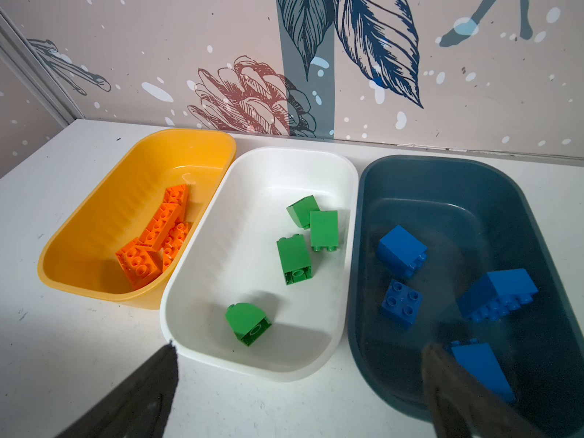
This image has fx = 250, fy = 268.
To push the yellow container at [64, 234] aside, should the gripper travel along the right or left part of the frame?
left

Hit the yellow container at [64, 234] sideways toward the nearest side edge of the frame. Which way is that, left or right?
left

